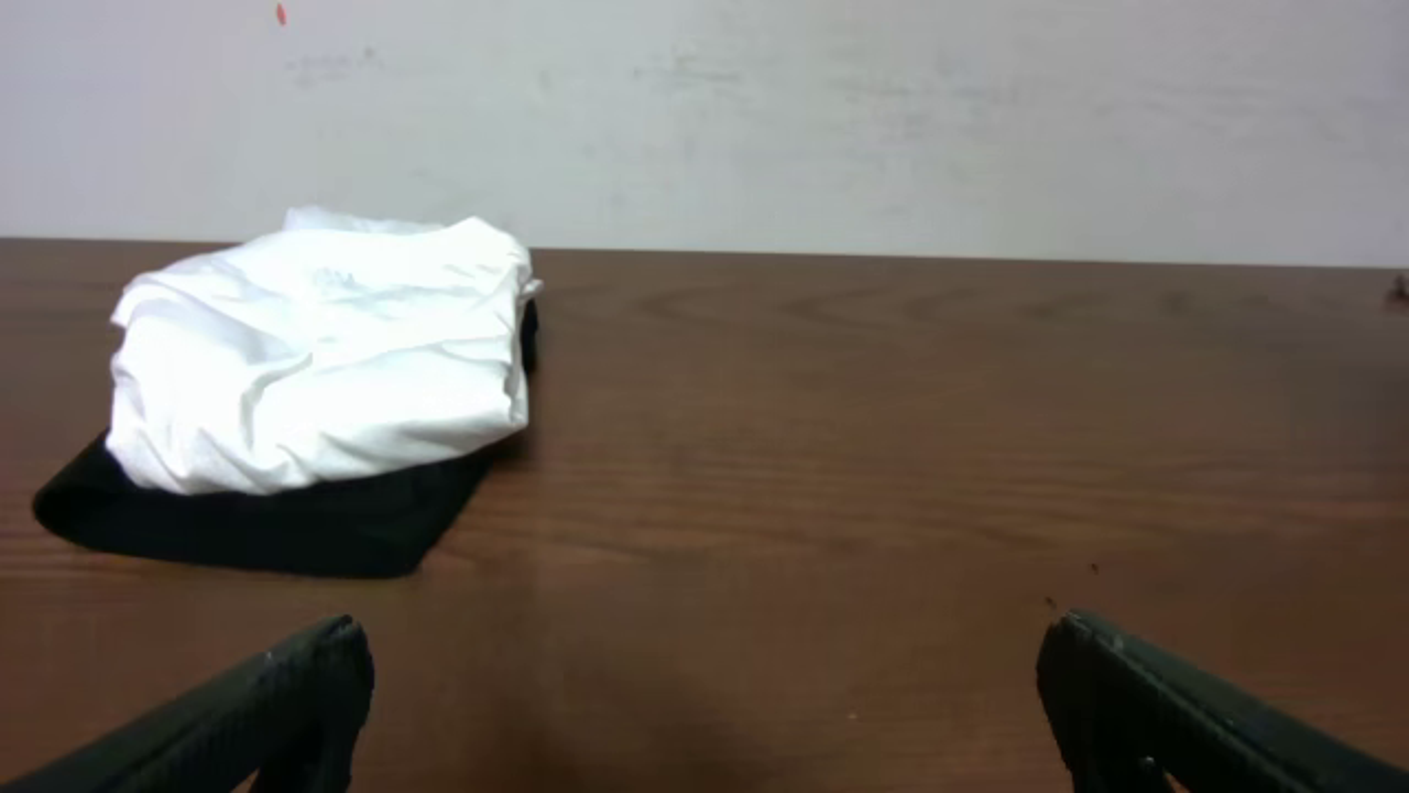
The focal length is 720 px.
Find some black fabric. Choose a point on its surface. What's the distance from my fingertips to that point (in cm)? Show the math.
Where the fingertips would meet: pixel (702, 651), depth ~ 9.5 cm
Black fabric: pixel (355, 529), depth ~ 30.5 cm
Ahead = object depth - fingertip depth = 30.5 - 9.5 = 21.0 cm
Right of the fingertips ~ -15.1 cm
Down from the fingertips ~ 2.3 cm
Straight-line distance = sqrt(ahead**2 + right**2 + down**2) = sqrt(21.0**2 + (-15.1)**2 + 2.3**2) = 26.0 cm
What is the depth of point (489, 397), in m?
0.301
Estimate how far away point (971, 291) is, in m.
0.591
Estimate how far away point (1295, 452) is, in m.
0.434
